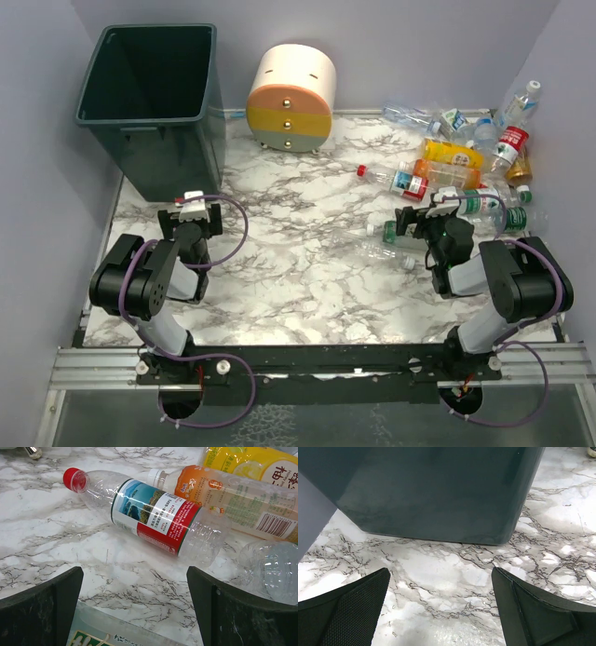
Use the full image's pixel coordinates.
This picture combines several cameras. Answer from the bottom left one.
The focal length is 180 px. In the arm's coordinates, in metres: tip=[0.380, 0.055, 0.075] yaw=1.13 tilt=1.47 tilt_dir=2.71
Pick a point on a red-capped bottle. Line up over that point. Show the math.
Red-capped bottle: at (151, 513)
Spot straight below the gripper: (137, 595)
Offset right in the picture ≈ 0.017 m
Offset up in the picture ≈ 0.067 m
Picture right, in the arm's axes = (cos(yaw), sin(yaw)) = (cos(1.13), sin(1.13)) = (0.427, 0.904)
Picture up, in the arm's axes = (-sin(yaw), cos(yaw)) = (-0.904, 0.427)
Move = offset right × picture right + offset up × picture up = 0.017 × (0.427, 0.904) + 0.067 × (-0.904, 0.427) = (-0.053, 0.044) m
New position = tip + move = (0.380, 0.055) + (-0.053, 0.044) = (0.327, 0.099) m
Length of the move = √((-0.053)² + 0.044²) = 0.069 m
Lined up before the move (within 0.02 m)? 0.069 ≥ 0.02, so no
